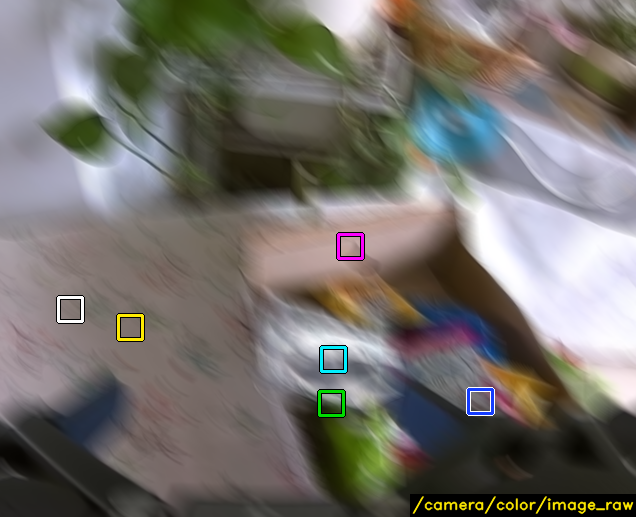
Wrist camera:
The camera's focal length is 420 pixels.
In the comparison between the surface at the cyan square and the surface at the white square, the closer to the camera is the surface at the cyan square.
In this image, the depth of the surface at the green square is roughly 23 centimeters.
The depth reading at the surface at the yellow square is 32 centimeters.
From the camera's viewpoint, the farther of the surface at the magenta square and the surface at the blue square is the surface at the magenta square.
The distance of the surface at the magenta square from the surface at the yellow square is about 19 centimeters.
